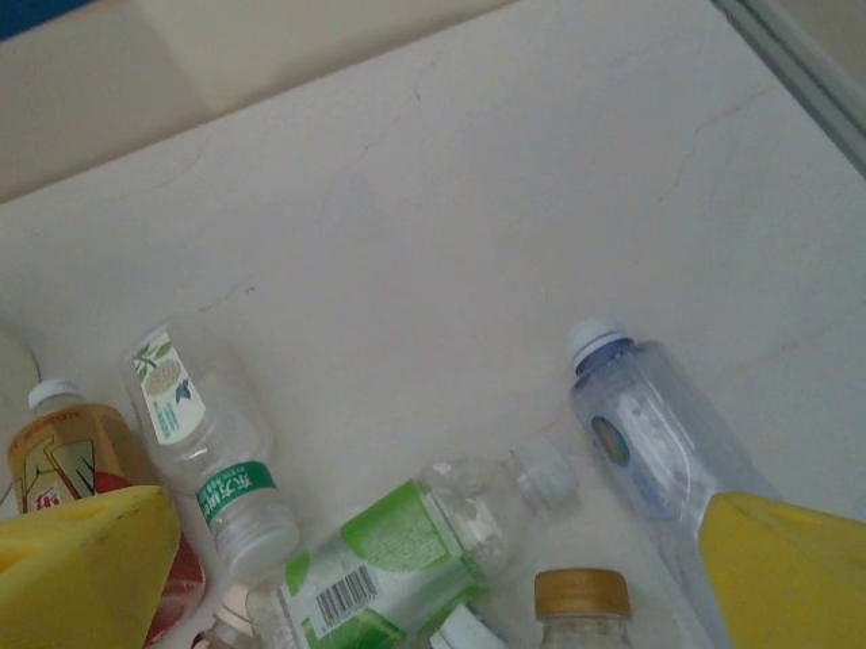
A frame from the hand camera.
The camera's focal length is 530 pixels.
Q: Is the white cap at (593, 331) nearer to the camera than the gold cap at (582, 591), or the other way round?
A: gold cap
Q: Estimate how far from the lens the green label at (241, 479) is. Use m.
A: 0.281
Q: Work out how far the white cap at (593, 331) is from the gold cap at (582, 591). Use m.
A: 0.119
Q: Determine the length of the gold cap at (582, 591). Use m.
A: 0.038
